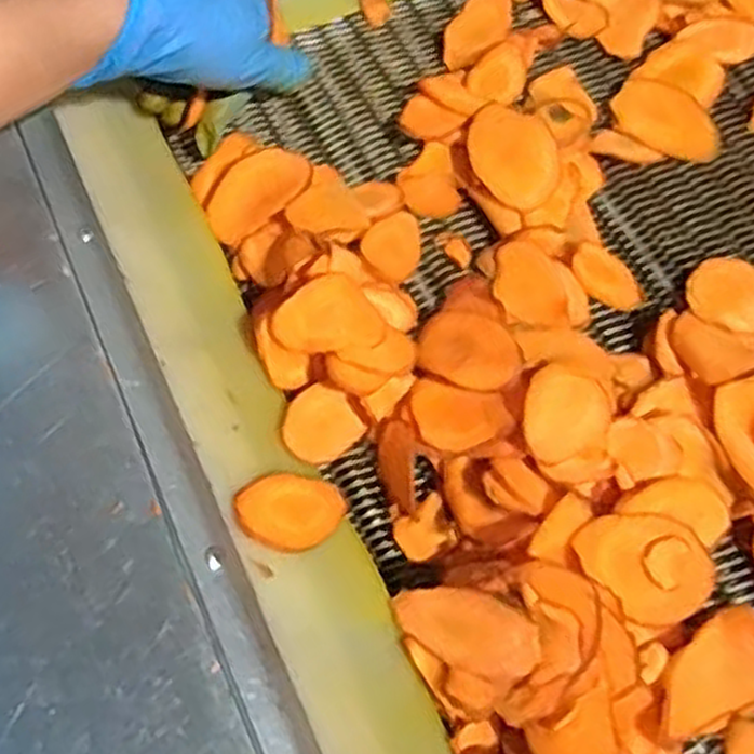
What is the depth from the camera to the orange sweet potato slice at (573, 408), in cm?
38.2
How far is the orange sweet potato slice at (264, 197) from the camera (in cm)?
46.8
